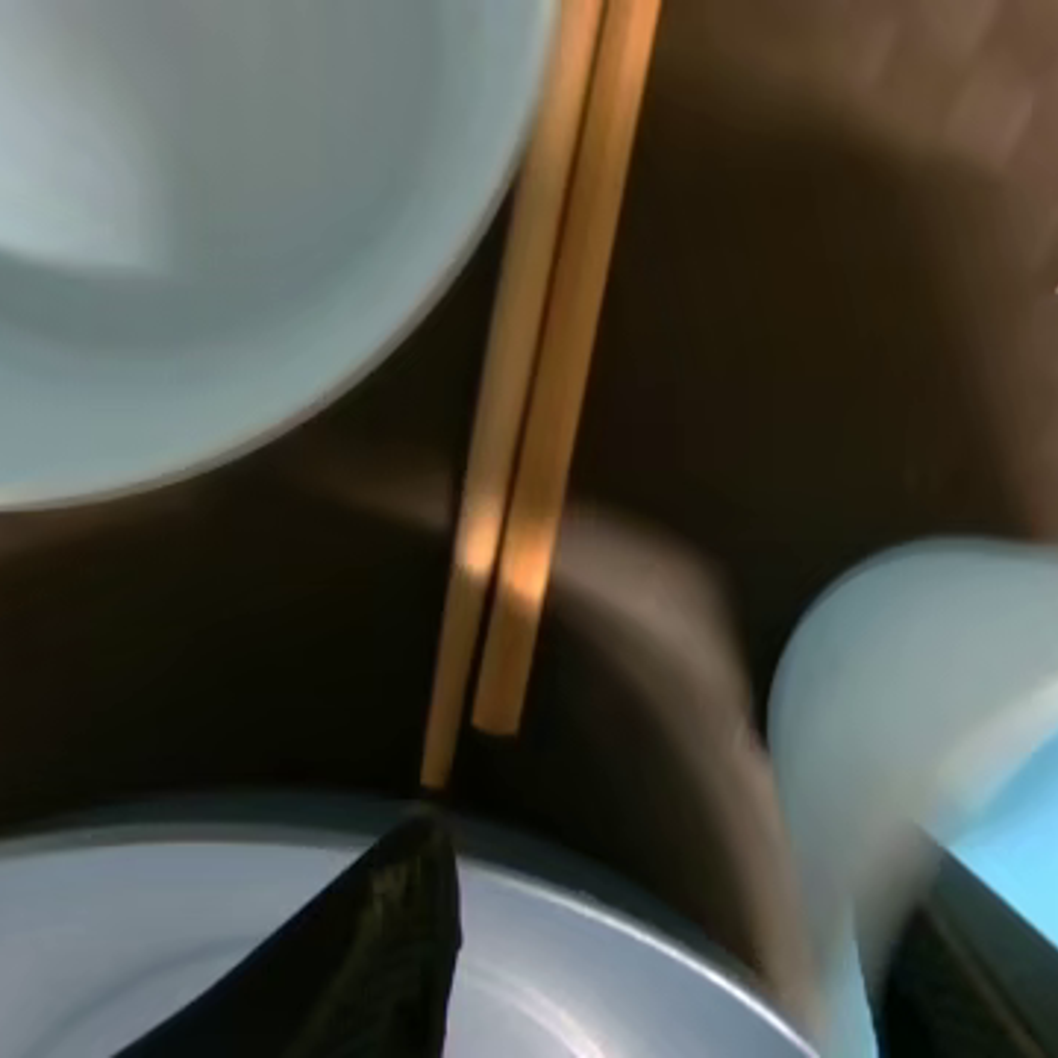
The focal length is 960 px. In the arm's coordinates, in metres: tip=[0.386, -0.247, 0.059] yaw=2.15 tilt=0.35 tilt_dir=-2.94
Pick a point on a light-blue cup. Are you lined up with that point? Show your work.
Light-blue cup: at (104, 218)
Spot straight below the gripper: (607, 695)
Gap right in the image ≈ -0.071 m
Gap up in the image ≈ 0.071 m
Image right, in the arm's axes = (cos(yaw), sin(yaw)) = (cos(2.15), sin(2.15)) = (-0.547, 0.837)
Image up, in the arm's axes = (-sin(yaw), cos(yaw)) = (-0.837, -0.547)
Move = gap right × image right + gap up × image up = -0.071 × (-0.547, 0.837) + 0.071 × (-0.837, -0.547) = (-0.021, -0.098) m
New position = tip + move = (0.386, -0.247) + (-0.021, -0.098) = (0.365, -0.345) m
Length of the move = √((-0.021)² + (-0.098)²) = 0.100 m
Lined up (within 0.02 m)? 0.100 ≥ 0.02, so no
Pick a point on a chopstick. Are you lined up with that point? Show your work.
Chopstick: at (542, 189)
Spot straight below the gripper: (607, 695)
Gap right in the image ≈ -0.010 m
Gap up in the image ≈ 0.077 m
Image right, in the arm's axes = (cos(yaw), sin(yaw)) = (cos(2.15), sin(2.15)) = (-0.547, 0.837)
Image up, in the arm's axes = (-sin(yaw), cos(yaw)) = (-0.837, -0.547)
Move = gap right × image right + gap up × image up = -0.010 × (-0.547, 0.837) + 0.077 × (-0.837, -0.547) = (-0.059, -0.050) m
New position = tip + move = (0.386, -0.247) + (-0.059, -0.050) = (0.327, -0.297) m
Length of the move = √((-0.059)² + (-0.050)²) = 0.077 m
Lined up (within 0.02 m)? 0.077 ≥ 0.02, so no
